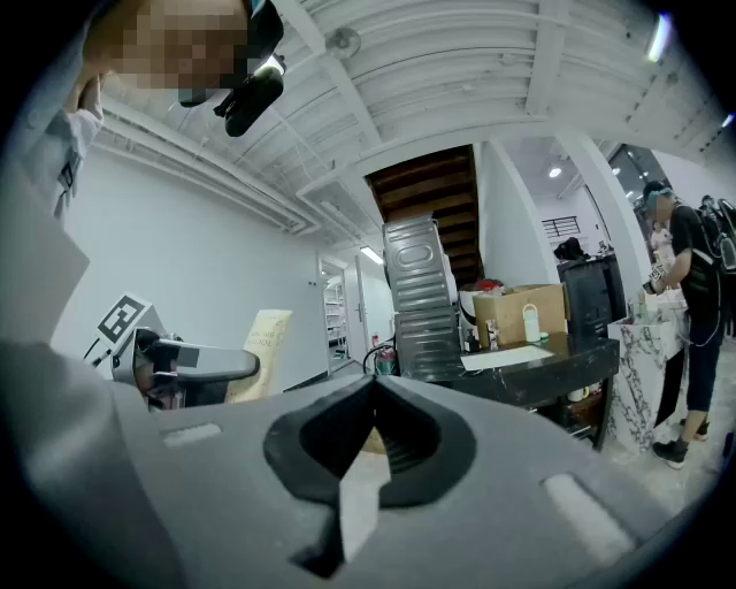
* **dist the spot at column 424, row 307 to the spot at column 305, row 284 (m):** 1.97
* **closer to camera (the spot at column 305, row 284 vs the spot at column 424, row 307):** spot at column 424, row 307
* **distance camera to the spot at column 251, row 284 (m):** 1.87
